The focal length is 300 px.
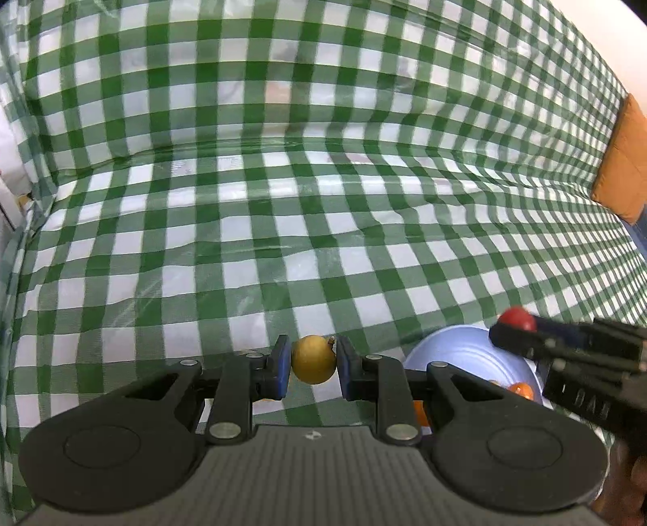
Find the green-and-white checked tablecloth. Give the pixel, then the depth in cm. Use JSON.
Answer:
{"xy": [282, 202], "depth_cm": 34.6}

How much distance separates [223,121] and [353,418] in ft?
1.211

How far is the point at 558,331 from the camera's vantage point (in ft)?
0.488

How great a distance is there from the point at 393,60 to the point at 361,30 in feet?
0.221

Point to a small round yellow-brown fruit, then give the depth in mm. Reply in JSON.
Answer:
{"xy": [313, 359], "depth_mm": 129}

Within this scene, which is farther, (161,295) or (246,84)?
(246,84)

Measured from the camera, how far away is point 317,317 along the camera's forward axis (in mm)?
278

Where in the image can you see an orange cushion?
[623, 161]

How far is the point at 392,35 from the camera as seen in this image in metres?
0.311

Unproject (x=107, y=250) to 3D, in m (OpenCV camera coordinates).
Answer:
(-0.220, -0.020, 0.263)

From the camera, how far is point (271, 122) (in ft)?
1.197

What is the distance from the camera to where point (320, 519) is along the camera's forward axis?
1.45 inches

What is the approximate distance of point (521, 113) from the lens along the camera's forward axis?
0.432 metres

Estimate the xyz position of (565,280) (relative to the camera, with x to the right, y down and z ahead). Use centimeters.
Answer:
(42.7, 1.8, 38.1)

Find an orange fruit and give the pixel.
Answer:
(520, 389)

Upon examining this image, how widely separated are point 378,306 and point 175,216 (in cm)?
23.9

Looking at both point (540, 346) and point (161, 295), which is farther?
point (161, 295)

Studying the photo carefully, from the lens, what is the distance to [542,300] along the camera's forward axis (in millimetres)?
351

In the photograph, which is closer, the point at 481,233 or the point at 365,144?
the point at 481,233

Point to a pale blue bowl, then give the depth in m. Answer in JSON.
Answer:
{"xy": [457, 352], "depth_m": 0.274}

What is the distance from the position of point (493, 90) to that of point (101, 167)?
2.086ft

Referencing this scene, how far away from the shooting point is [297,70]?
32.2 cm
